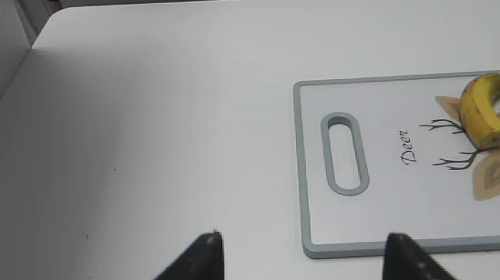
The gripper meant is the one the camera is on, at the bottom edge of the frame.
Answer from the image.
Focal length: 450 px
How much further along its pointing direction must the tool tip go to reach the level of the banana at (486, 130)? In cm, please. 31 centimetres from the fingertips.
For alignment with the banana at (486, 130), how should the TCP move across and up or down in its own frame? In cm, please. It's 18 centimetres to the right and 6 centimetres down in the gripper's frame.
